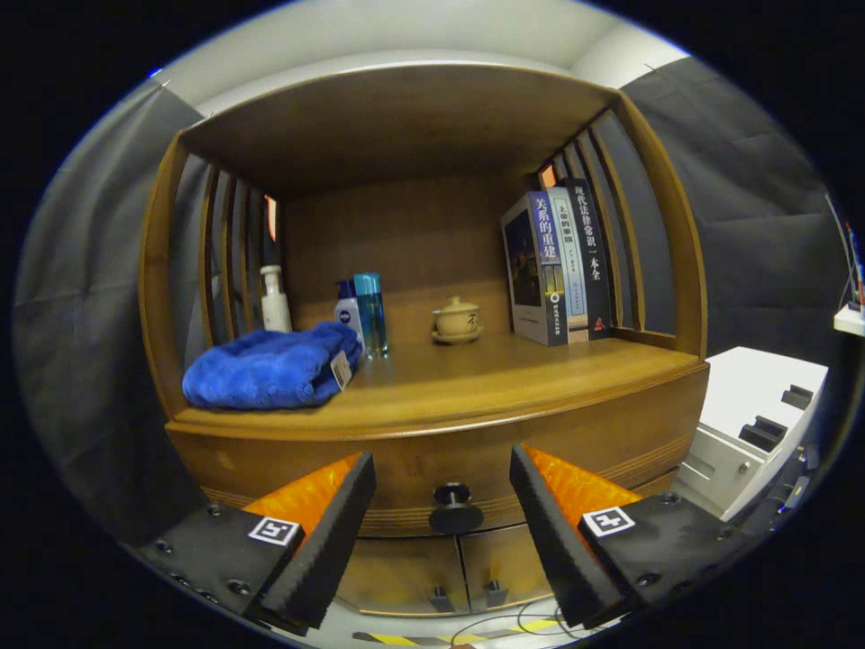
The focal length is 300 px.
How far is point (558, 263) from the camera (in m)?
0.37
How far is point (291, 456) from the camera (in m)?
0.20
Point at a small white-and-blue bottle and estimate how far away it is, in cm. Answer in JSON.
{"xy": [346, 310], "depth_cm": 47.8}
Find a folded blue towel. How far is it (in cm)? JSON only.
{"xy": [268, 370], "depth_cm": 22.7}
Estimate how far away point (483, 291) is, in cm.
56.5
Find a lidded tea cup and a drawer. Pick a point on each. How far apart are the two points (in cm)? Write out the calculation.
Lidded tea cup: at (458, 320), depth ≈ 47.6 cm
Drawer: at (450, 473), depth ≈ 20.4 cm
Gap across the image ≈ 15.2 cm
Depth gap = 47.6 - 20.4 = 27.2 cm
Straight-line distance = √(gap across the image² + depth gap²) = √(15.2² + 27.2²) = 31.2 cm
